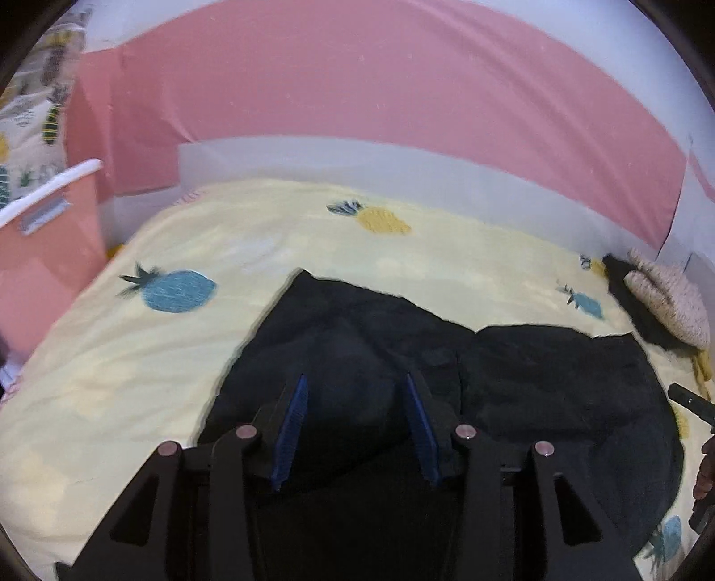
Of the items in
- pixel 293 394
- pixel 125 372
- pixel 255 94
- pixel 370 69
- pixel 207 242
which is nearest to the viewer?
pixel 293 394

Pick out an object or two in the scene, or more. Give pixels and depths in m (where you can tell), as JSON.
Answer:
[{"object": "large black garment", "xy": [514, 371]}, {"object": "pink bin", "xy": [41, 258]}, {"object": "yellow pineapple-print bed cover", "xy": [134, 357], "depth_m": 0.221}]

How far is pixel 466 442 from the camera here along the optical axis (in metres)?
0.068

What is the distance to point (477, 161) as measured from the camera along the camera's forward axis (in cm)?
54.6

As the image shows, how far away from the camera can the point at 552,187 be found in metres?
0.540

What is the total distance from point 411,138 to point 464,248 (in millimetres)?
283

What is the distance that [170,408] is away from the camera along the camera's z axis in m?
0.195

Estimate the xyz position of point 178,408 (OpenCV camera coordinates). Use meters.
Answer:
(-0.156, 0.091, 0.198)

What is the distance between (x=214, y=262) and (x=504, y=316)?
454mm

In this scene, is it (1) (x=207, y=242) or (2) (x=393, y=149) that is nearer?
(1) (x=207, y=242)

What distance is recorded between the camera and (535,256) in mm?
567

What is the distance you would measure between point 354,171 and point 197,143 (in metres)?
0.447

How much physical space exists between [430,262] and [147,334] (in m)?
0.443

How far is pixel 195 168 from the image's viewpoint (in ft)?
1.992

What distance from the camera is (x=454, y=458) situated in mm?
67

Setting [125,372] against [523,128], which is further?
[523,128]

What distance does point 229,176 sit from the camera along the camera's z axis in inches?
24.62

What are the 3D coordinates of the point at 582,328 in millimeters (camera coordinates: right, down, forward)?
(446, 43, 397)
